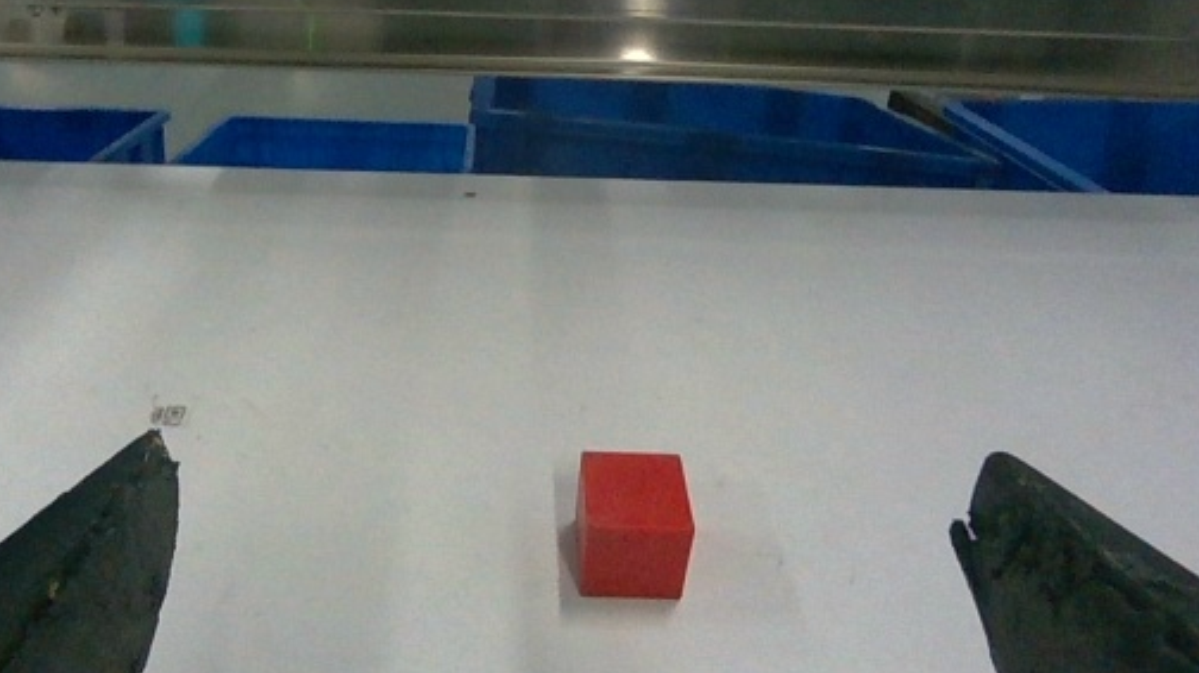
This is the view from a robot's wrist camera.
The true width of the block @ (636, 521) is 0.038 m.
